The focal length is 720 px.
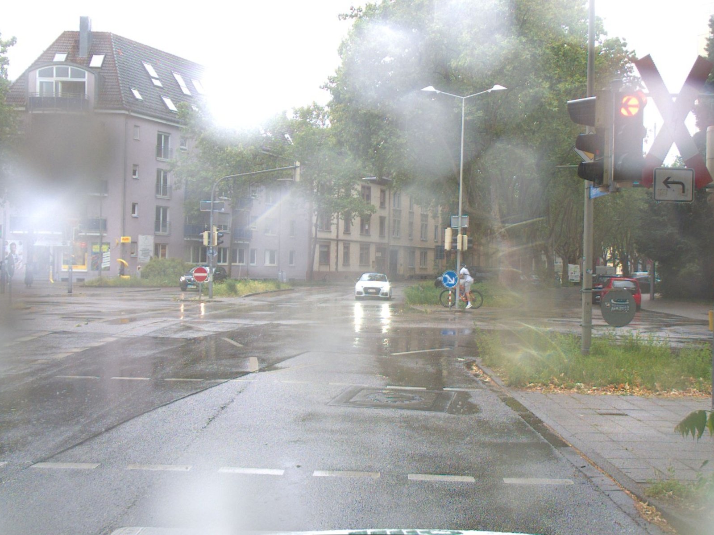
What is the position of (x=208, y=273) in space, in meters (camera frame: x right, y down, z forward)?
(-6.13, 0.22, 29.89)

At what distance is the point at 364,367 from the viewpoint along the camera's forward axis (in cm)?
1062

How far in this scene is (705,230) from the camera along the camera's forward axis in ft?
129

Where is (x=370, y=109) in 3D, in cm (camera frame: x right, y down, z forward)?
(63, -702, 3358)

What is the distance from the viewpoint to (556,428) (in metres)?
7.00

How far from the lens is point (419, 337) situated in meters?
27.6

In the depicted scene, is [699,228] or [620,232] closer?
[620,232]

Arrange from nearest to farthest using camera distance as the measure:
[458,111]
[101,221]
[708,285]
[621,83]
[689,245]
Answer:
[621,83] → [458,111] → [689,245] → [708,285] → [101,221]

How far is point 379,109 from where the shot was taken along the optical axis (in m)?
34.1

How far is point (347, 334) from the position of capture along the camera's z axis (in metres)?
15.4

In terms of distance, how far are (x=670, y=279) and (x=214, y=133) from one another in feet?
106

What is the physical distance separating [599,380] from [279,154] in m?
49.2

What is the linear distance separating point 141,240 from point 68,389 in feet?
70.9

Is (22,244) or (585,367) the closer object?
(585,367)

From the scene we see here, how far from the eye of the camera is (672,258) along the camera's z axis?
4126cm

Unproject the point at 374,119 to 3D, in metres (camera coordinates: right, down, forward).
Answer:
(0.84, -6.80, 34.54)

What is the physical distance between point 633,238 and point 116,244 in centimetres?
5017

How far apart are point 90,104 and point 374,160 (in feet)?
76.1

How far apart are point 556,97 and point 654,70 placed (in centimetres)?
94

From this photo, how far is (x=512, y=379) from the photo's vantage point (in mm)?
9481

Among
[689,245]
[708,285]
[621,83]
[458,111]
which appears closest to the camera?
[621,83]

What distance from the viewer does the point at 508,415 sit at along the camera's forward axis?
7.51 m

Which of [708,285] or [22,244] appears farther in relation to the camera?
[22,244]
